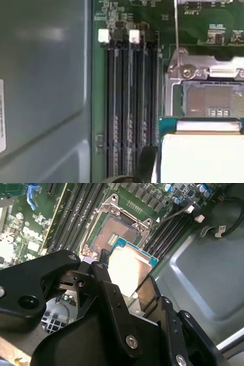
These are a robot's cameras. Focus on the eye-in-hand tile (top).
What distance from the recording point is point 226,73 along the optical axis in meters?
0.220

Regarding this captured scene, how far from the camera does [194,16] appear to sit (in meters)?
0.228

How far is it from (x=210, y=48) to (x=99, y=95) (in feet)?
0.279

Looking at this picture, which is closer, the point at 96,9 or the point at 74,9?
the point at 74,9

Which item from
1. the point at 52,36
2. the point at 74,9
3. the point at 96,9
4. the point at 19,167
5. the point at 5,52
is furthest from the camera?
the point at 96,9

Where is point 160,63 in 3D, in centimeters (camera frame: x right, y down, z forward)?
(2.7, -2.0, 23.8)

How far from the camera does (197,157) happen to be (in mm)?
152

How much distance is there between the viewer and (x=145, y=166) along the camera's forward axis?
0.452 feet

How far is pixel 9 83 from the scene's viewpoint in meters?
0.154

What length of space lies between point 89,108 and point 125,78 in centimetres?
3.4

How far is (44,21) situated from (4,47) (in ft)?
0.130

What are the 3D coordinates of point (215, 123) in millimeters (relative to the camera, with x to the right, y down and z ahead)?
(45, 15, 160)

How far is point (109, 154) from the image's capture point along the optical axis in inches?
10.13

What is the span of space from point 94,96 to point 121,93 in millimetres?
20

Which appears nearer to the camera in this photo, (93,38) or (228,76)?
(228,76)

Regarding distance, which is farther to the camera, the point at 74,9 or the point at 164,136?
the point at 74,9

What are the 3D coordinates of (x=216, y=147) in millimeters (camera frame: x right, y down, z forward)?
(42, 25, 150)

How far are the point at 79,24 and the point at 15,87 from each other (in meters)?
0.084

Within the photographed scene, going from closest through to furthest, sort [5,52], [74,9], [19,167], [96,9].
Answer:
1. [5,52]
2. [19,167]
3. [74,9]
4. [96,9]

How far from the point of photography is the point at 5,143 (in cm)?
15.4

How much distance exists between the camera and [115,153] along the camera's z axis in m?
0.256

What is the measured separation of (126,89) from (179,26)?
2.27 inches

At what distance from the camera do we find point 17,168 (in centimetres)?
16.6
